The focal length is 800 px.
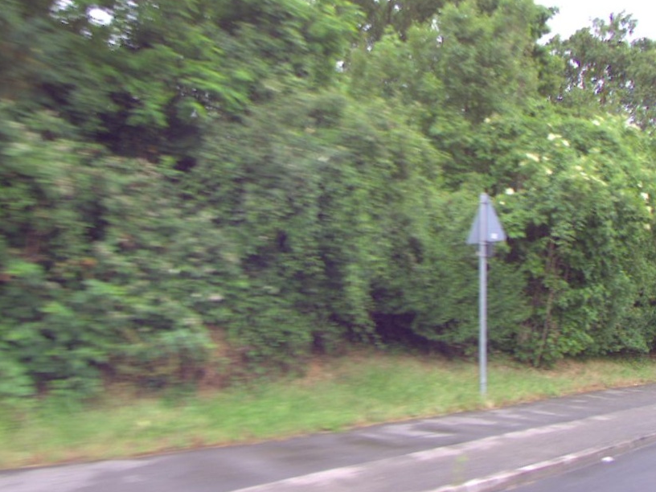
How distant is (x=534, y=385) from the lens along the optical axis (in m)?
14.1

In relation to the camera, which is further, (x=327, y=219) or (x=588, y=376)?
(x=588, y=376)

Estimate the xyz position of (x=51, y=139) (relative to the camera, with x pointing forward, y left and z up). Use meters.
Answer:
(9.31, 3.29, 1.24)

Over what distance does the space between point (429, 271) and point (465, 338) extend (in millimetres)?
1764

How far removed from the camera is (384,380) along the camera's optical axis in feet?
41.0

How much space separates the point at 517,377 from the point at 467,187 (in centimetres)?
410

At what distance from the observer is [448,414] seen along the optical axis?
36.7ft

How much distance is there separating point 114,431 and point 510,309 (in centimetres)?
909

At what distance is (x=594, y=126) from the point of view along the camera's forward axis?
16496 millimetres

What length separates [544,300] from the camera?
55.3 ft

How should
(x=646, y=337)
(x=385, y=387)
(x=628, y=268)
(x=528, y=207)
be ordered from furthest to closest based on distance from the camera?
(x=646, y=337)
(x=628, y=268)
(x=528, y=207)
(x=385, y=387)

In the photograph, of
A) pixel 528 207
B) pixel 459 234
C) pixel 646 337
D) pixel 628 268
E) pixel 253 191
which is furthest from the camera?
pixel 646 337

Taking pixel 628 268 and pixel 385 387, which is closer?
pixel 385 387

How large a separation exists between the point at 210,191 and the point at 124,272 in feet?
6.91

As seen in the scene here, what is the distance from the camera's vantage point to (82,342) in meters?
9.39

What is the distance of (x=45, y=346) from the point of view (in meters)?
8.97

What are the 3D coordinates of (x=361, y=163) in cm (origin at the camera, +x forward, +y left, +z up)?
(1118, -42, 107)

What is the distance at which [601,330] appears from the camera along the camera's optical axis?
18.9 m

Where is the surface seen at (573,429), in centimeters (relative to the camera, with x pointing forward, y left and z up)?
(1052, -309, -226)

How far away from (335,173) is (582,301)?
824 cm

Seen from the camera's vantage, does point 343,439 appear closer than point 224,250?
Yes

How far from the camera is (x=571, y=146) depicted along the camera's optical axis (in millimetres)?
15901

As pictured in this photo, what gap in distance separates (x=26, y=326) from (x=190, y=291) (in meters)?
2.27
